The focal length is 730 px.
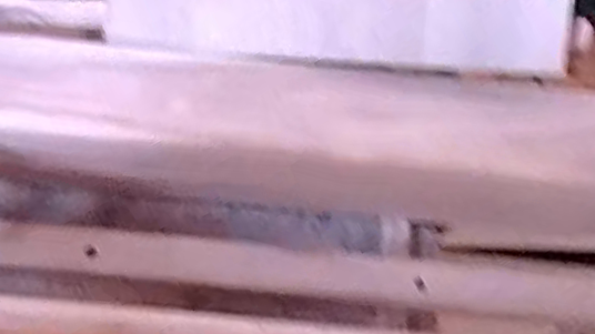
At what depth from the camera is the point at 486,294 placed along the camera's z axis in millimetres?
637

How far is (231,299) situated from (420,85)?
242 millimetres

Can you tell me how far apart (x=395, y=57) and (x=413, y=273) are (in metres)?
0.192

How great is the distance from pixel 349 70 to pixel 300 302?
205mm

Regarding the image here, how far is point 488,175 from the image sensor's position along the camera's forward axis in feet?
1.798

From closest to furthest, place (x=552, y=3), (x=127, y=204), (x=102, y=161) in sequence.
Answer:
(x=552, y=3) < (x=102, y=161) < (x=127, y=204)

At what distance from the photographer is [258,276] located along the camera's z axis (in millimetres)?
628

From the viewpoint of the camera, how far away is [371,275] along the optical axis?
2.061 feet

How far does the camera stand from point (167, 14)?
56.8 cm

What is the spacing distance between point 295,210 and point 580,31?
28.3cm

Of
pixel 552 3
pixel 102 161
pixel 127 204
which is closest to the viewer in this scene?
pixel 552 3

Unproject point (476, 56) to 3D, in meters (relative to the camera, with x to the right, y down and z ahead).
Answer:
(0.135, -0.083, 0.553)

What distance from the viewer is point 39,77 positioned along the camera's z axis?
55.7cm

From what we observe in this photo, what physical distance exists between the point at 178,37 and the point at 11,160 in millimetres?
177

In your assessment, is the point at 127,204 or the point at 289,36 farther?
the point at 127,204

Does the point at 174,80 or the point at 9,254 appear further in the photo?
the point at 9,254

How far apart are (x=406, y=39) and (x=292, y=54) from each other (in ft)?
0.288

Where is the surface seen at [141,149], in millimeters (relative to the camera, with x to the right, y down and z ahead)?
(-120, -14, 564)

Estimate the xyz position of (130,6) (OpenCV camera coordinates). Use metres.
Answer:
(-0.133, -0.128, 0.579)

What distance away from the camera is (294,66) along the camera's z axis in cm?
56.7

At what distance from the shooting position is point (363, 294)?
63.0cm

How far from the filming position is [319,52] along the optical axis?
1.854 ft

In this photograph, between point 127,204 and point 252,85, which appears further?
point 127,204
